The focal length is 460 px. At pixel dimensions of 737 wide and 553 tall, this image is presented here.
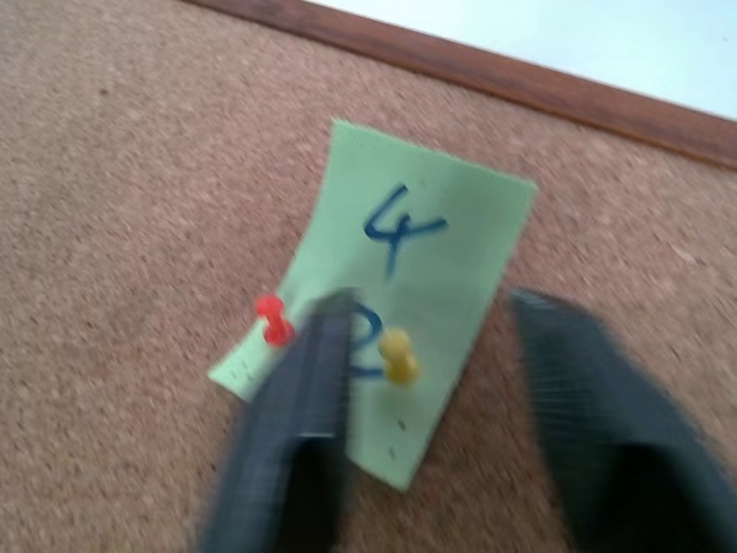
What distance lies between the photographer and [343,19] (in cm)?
17.2

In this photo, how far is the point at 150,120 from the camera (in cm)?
15.8

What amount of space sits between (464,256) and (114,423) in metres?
0.096

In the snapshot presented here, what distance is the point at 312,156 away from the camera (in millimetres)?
143

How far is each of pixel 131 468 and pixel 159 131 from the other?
10.9 cm

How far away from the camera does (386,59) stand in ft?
0.526

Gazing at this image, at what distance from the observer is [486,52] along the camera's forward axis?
156 mm

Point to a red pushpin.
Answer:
(273, 317)

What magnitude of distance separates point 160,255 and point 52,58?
117mm

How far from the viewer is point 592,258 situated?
11.6 centimetres

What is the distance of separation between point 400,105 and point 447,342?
84mm

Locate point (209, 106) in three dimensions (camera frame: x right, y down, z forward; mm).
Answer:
(-54, -60, 158)

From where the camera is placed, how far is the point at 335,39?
16.7 centimetres

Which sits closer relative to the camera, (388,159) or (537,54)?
(388,159)

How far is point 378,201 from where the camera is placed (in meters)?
0.130

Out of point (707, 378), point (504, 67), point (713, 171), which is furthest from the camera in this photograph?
point (504, 67)

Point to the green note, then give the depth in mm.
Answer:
(428, 255), 121 mm

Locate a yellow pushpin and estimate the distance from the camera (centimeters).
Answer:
[397,356], 9.6 centimeters

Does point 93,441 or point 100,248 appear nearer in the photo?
point 93,441

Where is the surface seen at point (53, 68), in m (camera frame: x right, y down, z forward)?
(-0.122, -0.082, 0.177)
